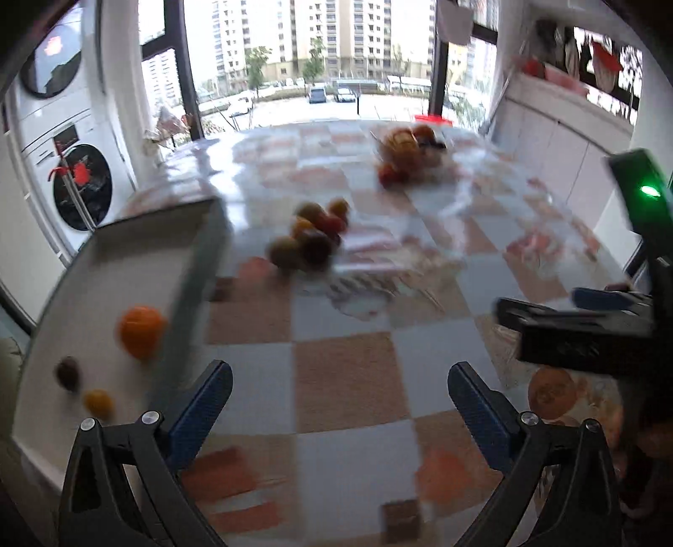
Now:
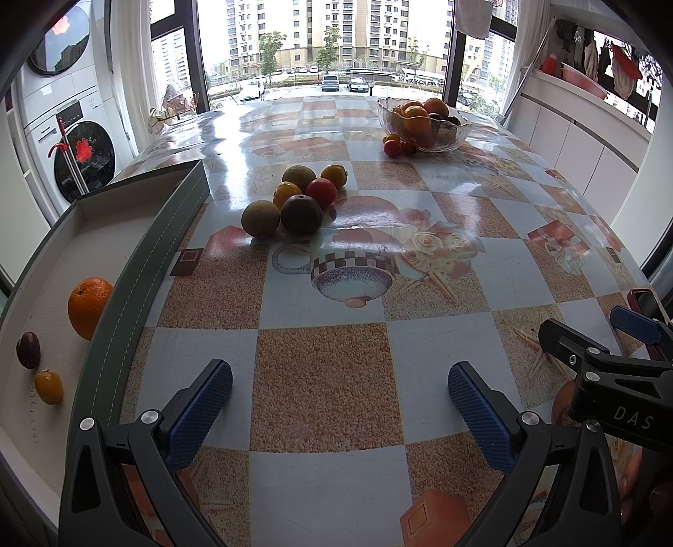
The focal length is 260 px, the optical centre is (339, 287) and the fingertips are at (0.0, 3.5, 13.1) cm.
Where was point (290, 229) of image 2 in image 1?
[308, 259]
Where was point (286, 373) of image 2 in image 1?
[316, 373]
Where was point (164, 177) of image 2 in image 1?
[184, 211]
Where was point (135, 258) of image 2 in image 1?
[179, 288]
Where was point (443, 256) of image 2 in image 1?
[432, 274]
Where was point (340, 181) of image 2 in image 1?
[344, 213]
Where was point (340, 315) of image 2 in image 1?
[354, 327]
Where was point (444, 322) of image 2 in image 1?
[436, 327]
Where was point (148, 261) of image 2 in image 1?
[189, 290]
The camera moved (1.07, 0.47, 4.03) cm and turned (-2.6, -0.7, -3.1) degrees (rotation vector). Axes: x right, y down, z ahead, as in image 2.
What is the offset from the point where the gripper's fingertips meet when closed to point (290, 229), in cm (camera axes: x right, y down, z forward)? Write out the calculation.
Same point in image 1: (308, 259)
Lens distortion: small
With the camera's turn undone = (308, 259) rotated by (2.6, 0.7, 3.1) degrees = (313, 245)
Shift in x = 313 - 290 = 23 px
Pixels from centre = 313 - 339 = -26 px
Depth = (focal length × move right - pixels from centre × move ahead) / shift = (260 × 1.07 - (-26) × 4.03) / 23 = (278.2 - (-104.78)) / 23 = 382.98 / 23 = 16.7 cm
Right of the camera ≈ -3.2 cm
Down from the camera ≈ -3.9 cm
Offset = (right, down, depth) - fingertips = (-3.2, -3.9, 16.7) - (0.0, 3.5, 13.1) = (-3.2, -7.4, 3.6) cm
Would closing now pinch that exact spot? no
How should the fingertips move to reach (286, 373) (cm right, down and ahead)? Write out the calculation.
Same point in image 1: (316, 373)
Lens distortion: too large to triangulate
Depth ≈ 11.5 cm
Right of the camera ≈ -2.5 cm
Down from the camera ≈ 4.0 cm
Offset = (right, down, depth) - fingertips = (-2.5, 4.0, 11.5) - (0.0, 3.5, 13.1) = (-2.5, 0.5, -1.6) cm
Would closing now pinch that exact spot? maybe
